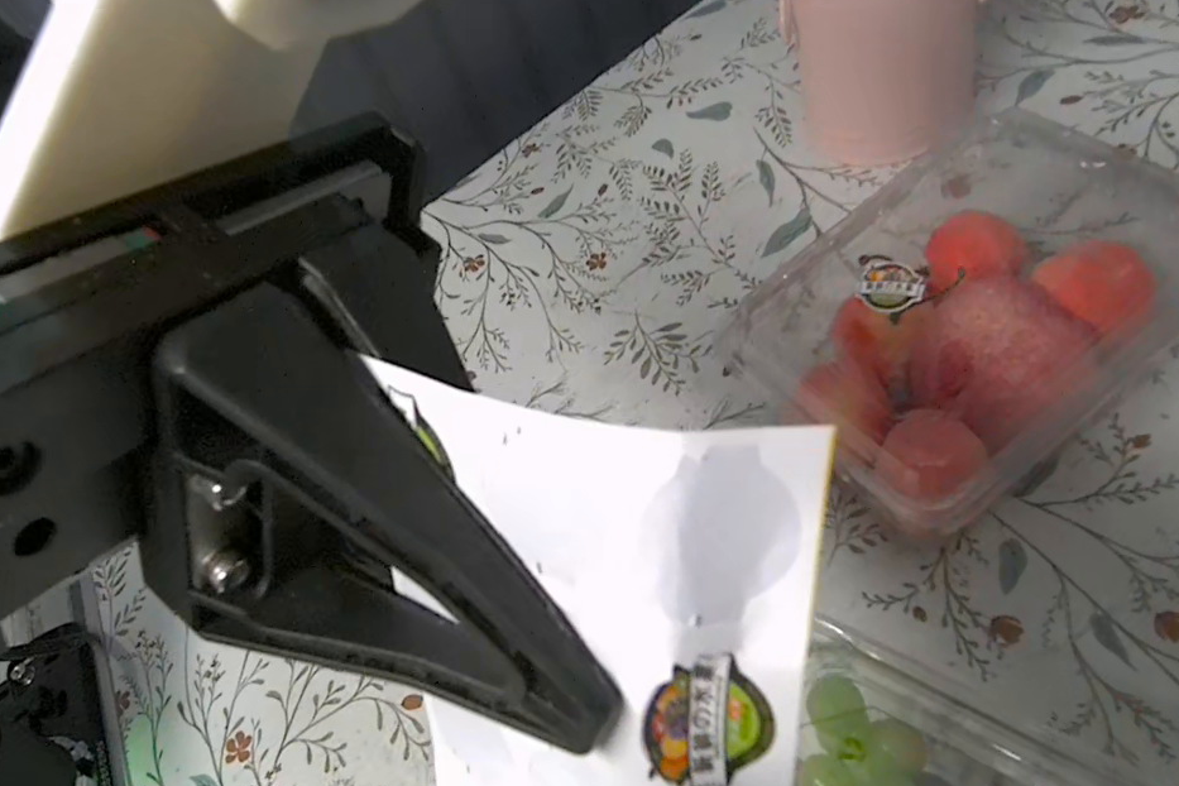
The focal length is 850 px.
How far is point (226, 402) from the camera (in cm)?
11.3
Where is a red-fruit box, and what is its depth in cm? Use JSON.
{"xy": [1024, 271], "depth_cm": 36.7}
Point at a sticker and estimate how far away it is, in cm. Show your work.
Pixel: (712, 723)
Edge pixels: (664, 685), (738, 769)
Apparent size = sqrt((738 - 664)**2 + (769 - 685)**2) = 112 px
Actual size ~ 1.4 cm
Depth = focal length * actual size / apparent size = 850 * 1.4 / 112 = 10.6 cm
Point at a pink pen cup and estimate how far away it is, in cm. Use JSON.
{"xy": [880, 13], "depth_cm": 42.2}
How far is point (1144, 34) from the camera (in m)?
0.469
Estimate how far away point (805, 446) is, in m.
0.099
